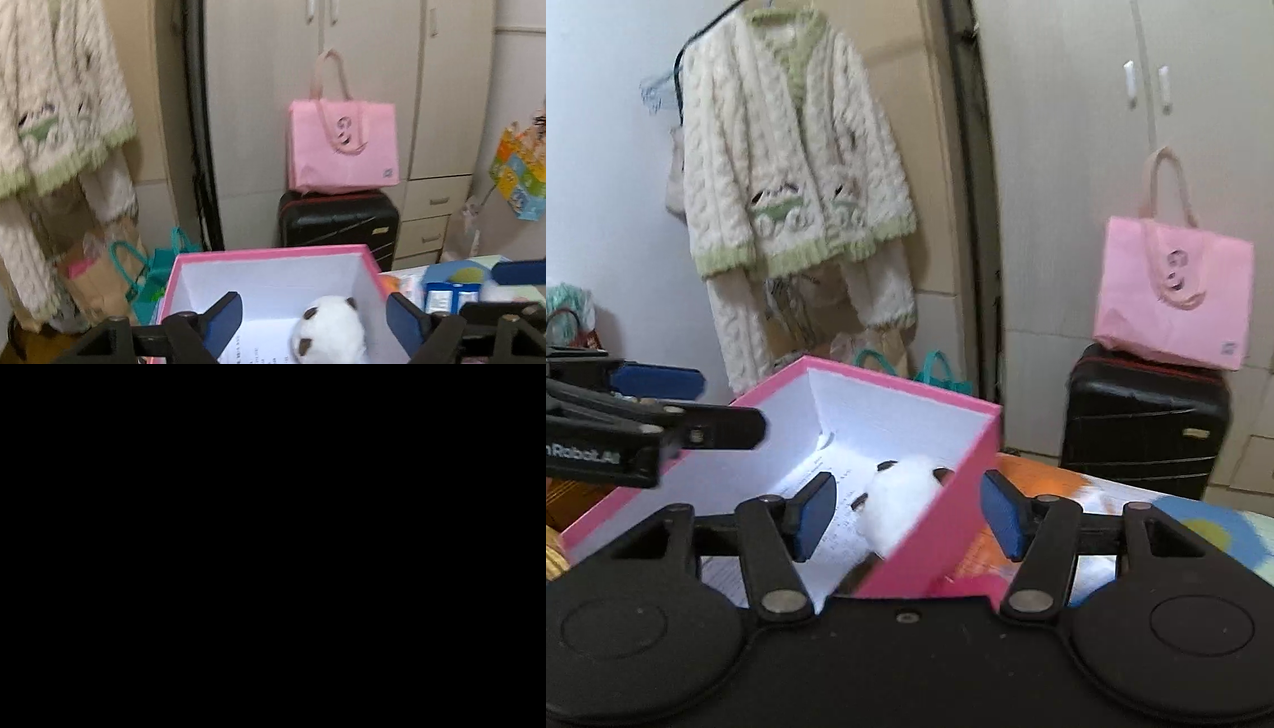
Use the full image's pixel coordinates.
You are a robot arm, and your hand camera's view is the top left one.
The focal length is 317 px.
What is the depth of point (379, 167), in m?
0.934
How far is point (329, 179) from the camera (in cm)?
91.2
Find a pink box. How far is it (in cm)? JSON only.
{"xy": [264, 254], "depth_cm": 33.7}
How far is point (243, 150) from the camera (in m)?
0.959
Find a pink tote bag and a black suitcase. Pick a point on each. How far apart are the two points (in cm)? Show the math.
Pink tote bag: at (342, 149), depth ≈ 90.9 cm
Black suitcase: at (339, 225), depth ≈ 91.3 cm
Difference in the image plane ≈ 22.3 cm
Depth difference = 91.3 - 90.9 = 0.4 cm
Total distance = sqrt(difference in the image plane^2 + depth difference^2) = sqrt(22.3^2 + 0.4^2) = 22.3 cm
